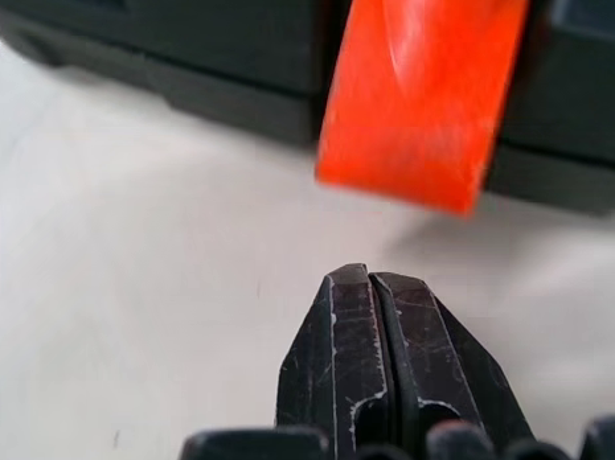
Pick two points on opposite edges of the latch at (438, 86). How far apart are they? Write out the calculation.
True size ≈ 2.7 cm
Endpoints: (337, 62), (504, 102)
Size in the image = √((504 - 337)² + (102 - 62)²) = 172 px
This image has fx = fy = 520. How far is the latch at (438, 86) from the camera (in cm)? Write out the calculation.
Distance = focal length · true size / size in the image = 520 · 2.7 / 172 = 8.2 cm
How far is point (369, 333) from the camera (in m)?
0.077
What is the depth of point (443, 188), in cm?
8.6
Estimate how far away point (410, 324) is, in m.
0.079
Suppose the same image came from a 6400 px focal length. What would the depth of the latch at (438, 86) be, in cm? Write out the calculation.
Distance = focal length · true size / size in the image = 6400 · 2.7 / 172 = 100.5 cm
